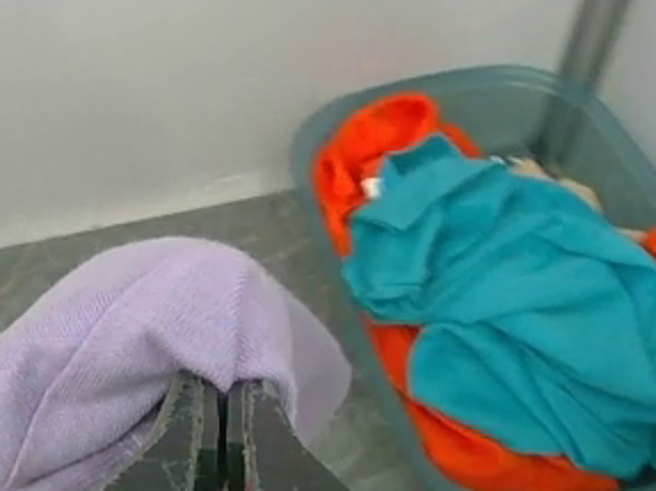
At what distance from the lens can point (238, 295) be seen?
142mm

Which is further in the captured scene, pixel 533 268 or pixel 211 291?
pixel 533 268

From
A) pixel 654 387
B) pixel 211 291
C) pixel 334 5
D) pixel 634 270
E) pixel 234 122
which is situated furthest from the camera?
pixel 234 122

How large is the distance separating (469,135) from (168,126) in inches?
9.72

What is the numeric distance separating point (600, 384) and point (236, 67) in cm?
32.6

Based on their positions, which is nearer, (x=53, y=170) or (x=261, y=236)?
(x=53, y=170)

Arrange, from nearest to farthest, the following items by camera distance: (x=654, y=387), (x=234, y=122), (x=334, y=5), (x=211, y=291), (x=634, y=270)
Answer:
1. (x=211, y=291)
2. (x=654, y=387)
3. (x=634, y=270)
4. (x=334, y=5)
5. (x=234, y=122)

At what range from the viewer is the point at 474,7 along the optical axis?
67.3 cm

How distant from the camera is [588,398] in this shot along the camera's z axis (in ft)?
1.832

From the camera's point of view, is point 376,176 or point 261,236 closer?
point 376,176

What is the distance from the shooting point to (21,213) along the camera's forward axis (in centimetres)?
69.2

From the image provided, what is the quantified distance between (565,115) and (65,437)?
0.661 meters

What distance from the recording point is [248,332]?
0.139 m

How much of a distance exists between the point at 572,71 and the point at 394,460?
34.6cm

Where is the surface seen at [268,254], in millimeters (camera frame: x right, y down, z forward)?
(-47, 7, 701)

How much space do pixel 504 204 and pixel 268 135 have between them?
19.9cm

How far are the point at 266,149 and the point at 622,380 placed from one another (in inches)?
12.76

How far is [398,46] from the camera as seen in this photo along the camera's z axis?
26.78 inches

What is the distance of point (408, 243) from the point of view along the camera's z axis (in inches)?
23.21

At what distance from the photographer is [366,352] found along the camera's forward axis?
0.567 metres

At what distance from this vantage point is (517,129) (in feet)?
2.517

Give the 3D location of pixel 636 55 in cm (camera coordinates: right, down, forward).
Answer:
(22.5, -13.9, 68.2)

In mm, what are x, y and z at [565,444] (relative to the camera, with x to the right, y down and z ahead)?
(143, 121, 555)
